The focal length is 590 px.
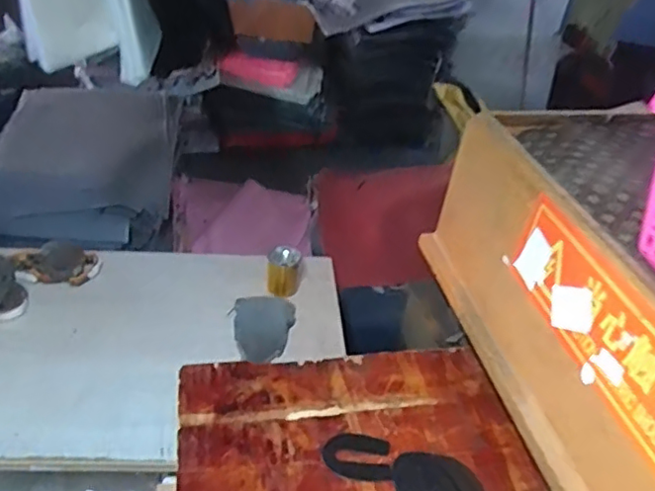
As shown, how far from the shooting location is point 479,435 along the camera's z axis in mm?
867

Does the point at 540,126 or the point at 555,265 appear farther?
the point at 540,126

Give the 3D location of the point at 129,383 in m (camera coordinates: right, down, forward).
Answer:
(-0.362, 0.253, 1.039)

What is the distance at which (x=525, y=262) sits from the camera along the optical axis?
809 mm

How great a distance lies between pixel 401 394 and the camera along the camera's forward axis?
916 mm

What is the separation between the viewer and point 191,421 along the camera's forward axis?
84.4 centimetres

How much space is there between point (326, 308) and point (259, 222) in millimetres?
1152

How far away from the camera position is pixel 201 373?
0.917 m

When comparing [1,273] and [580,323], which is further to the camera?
[1,273]

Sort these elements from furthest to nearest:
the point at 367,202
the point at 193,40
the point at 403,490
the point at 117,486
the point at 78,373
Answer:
the point at 367,202 > the point at 117,486 > the point at 78,373 > the point at 193,40 > the point at 403,490

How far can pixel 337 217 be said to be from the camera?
2220 millimetres

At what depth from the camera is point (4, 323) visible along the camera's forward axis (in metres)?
1.130

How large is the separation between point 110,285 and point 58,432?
0.376 meters

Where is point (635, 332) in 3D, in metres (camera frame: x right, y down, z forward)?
(0.310, 0.089, 0.616)

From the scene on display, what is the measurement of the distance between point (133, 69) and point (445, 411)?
70.2 cm

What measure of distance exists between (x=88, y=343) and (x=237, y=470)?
0.504 meters

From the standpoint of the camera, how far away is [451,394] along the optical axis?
0.927 m

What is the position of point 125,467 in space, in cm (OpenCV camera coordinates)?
(-33.6, 37.1, 94.1)

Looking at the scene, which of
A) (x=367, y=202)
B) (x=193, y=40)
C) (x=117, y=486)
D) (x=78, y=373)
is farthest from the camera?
(x=367, y=202)

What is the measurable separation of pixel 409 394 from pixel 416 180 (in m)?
1.291

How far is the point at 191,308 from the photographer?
1.215m

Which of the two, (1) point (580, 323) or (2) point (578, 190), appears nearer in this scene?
(1) point (580, 323)

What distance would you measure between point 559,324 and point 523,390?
124 millimetres
